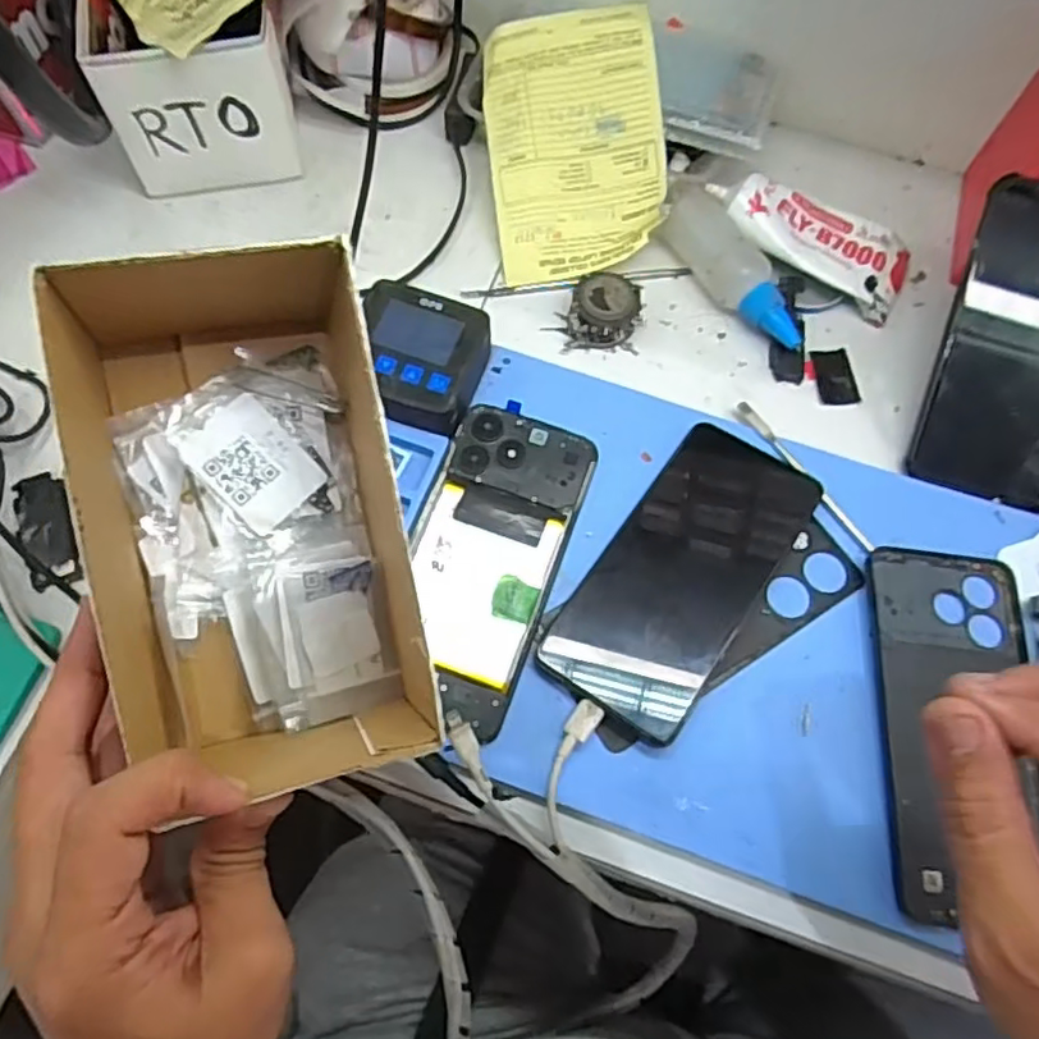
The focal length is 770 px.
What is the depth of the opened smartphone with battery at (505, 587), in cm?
38.6
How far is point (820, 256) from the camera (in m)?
0.462
